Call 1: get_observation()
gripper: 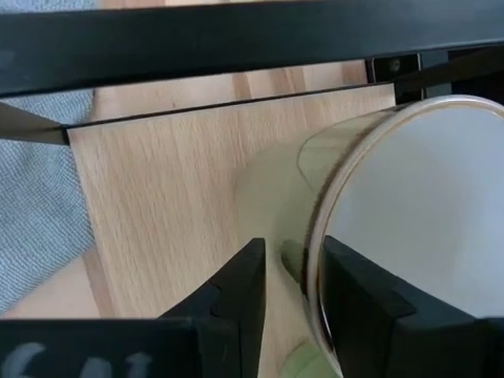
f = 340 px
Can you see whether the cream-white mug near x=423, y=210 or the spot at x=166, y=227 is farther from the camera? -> the spot at x=166, y=227
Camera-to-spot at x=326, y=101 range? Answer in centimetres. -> 21.5 centimetres
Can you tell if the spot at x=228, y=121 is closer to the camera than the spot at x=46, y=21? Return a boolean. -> false
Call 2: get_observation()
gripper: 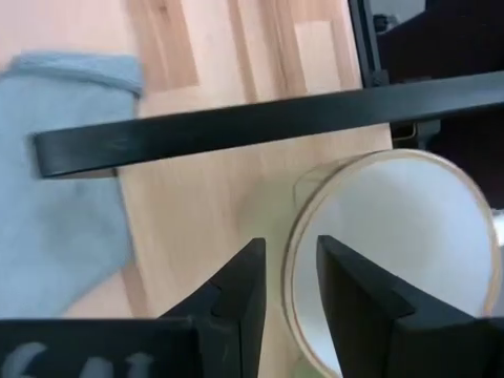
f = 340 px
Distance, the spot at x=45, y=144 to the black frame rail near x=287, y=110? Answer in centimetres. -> 6.2 centimetres
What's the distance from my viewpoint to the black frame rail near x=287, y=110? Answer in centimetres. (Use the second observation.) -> 9.6 centimetres
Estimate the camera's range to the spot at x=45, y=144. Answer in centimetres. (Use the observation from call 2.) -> 8.2 centimetres
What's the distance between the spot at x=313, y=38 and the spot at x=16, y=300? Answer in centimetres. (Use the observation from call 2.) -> 30.2 centimetres
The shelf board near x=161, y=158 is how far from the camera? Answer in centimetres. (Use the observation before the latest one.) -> 18.8 centimetres
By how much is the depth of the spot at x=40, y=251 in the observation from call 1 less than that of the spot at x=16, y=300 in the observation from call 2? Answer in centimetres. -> 3.1 centimetres
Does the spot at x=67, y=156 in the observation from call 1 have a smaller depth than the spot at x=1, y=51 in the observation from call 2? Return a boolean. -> true
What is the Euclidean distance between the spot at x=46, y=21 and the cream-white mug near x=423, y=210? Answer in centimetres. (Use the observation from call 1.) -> 13.3 centimetres
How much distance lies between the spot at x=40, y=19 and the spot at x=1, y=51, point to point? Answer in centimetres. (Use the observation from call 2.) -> 3.4 centimetres
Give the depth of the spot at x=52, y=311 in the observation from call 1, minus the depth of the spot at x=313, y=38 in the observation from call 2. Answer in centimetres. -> -7.4 centimetres
